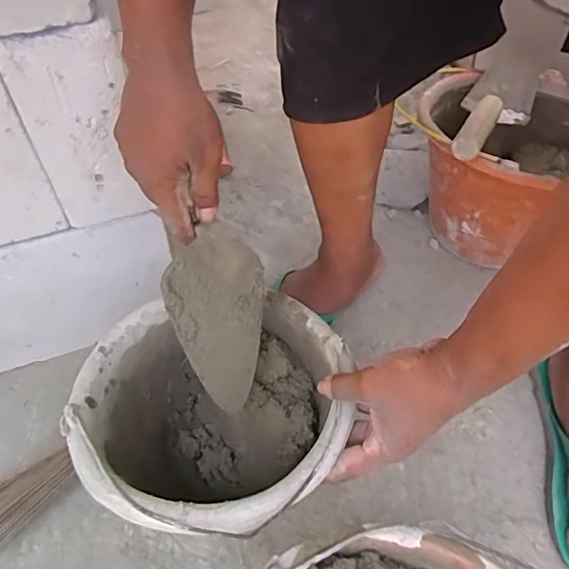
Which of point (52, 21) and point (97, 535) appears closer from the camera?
point (52, 21)

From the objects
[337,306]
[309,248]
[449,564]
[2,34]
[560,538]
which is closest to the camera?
[449,564]

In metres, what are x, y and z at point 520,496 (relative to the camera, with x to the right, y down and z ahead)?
(0.258, 0.232, 0.560)

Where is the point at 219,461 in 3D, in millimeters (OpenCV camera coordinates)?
(-67, 183, 531)

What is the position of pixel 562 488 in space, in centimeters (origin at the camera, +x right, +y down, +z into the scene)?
(29.8, 21.9, 54.9)

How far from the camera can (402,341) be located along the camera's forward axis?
2.219ft

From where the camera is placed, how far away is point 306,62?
45.1 centimetres

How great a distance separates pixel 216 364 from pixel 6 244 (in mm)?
269

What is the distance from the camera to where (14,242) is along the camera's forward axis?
547 millimetres

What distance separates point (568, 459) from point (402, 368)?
1.005ft

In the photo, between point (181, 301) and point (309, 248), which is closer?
point (181, 301)

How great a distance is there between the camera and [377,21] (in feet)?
1.431

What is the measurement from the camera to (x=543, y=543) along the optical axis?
20.79 inches

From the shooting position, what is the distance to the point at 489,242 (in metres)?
0.716

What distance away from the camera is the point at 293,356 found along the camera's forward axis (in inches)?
21.37

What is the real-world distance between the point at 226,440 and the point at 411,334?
0.282 metres

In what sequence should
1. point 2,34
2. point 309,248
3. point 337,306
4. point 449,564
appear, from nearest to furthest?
point 449,564
point 2,34
point 337,306
point 309,248

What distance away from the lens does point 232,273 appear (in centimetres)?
45.9

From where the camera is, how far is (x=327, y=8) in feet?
1.362

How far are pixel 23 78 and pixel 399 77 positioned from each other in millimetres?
339

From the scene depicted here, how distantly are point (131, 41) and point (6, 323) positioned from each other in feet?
1.280

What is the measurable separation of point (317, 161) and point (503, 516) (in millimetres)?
430

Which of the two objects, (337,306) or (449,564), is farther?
(337,306)
